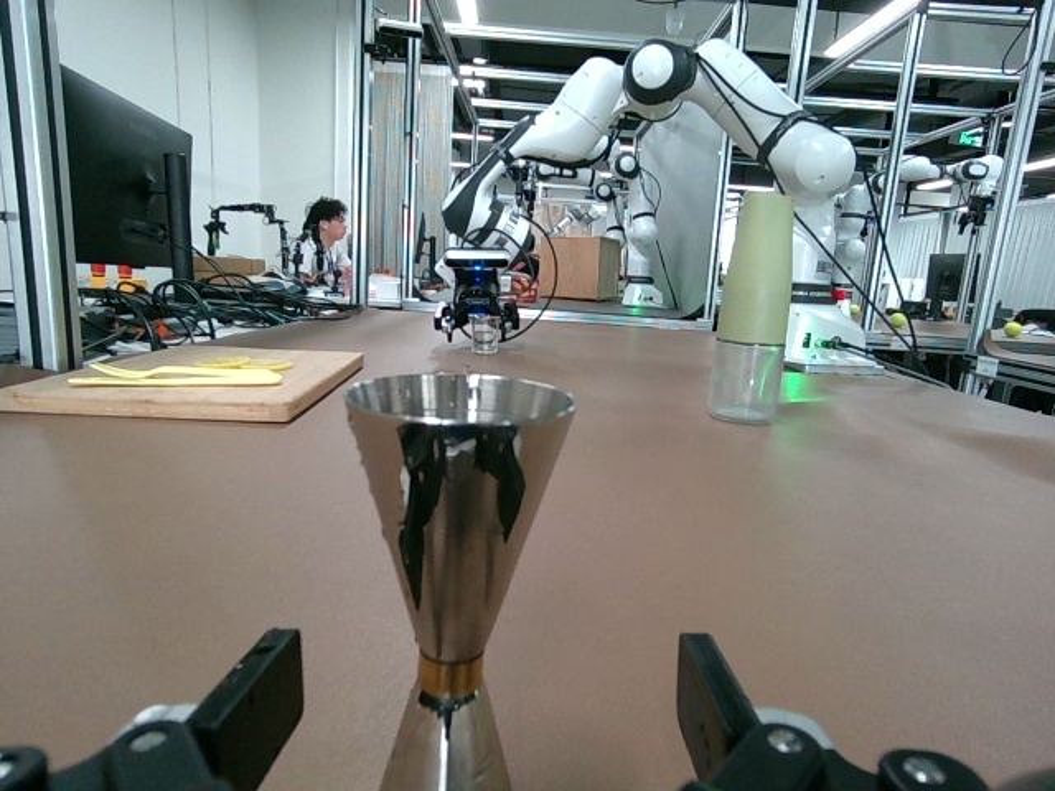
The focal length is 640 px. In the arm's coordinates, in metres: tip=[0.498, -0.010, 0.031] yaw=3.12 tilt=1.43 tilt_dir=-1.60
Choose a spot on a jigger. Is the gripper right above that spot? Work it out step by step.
Jigger: at (459, 452)
Where the gripper would land: (493, 643)
Gap right in the image: about -0.006 m
Gap up in the image: about -0.035 m, ignoring height (the point only appears above the landing spot because of the viewpoint)
Image right, in the arm's axes = (cos(yaw), sin(yaw)) = (cos(3.12), sin(3.12)) = (-1.000, 0.022)
Image up, in the arm's axes = (-sin(yaw), cos(yaw)) = (-0.022, -1.000)
Move = gap right * image right + gap up * image up = -0.006 * (-1.000, 0.022) + (-0.035) * (-0.022, -1.000) = (0.007, 0.035) m
New position = tip + move = (0.498, -0.010) + (0.007, 0.035) = (0.505, 0.025) m
Length of the move = sqrt(0.007^2 + 0.035^2) = 0.036 m
Lined up (within 0.02 m)? 0.036 >= 0.02, so no
